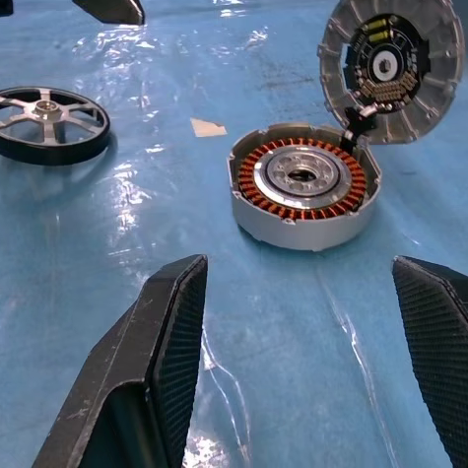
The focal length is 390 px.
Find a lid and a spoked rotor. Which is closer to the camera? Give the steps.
Lid: at (391, 49), depth ≈ 21.7 cm
Spoked rotor: at (67, 132), depth ≈ 29.6 cm
Comparison: 21.7 < 29.6
Answer: lid
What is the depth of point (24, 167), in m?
0.274
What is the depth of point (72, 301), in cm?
20.3
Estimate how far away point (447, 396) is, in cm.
7.5
